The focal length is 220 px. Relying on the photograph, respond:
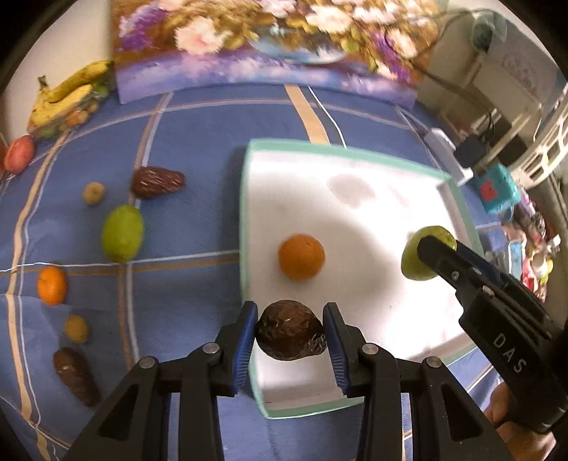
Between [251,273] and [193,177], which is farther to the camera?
[193,177]

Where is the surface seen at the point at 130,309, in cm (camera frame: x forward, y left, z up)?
(14.1, 13.0, -5.0)

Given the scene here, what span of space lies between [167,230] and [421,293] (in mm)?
256

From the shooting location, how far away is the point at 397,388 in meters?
0.052

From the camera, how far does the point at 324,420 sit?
0.446ft

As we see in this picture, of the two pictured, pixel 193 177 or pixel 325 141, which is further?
pixel 325 141

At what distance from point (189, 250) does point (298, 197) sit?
0.111 m

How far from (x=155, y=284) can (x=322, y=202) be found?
17.1cm

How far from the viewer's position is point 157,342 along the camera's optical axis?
0.138 m

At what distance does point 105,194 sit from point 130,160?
5.1cm

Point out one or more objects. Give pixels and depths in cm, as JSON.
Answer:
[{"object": "green fruit", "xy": [122, 233], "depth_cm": 13.4}, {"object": "white tray", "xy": [354, 153], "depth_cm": 21.3}, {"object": "dark brown wrinkled fruit", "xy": [289, 335], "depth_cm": 9.9}]

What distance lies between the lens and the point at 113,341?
0.417ft

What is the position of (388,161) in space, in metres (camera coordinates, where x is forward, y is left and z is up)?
(0.224, -0.120, 0.104)

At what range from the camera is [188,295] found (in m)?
0.157

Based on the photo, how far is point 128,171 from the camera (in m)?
0.184

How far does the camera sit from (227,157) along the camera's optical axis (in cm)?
20.9

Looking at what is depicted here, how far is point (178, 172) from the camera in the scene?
0.592 feet

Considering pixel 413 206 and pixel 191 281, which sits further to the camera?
pixel 413 206
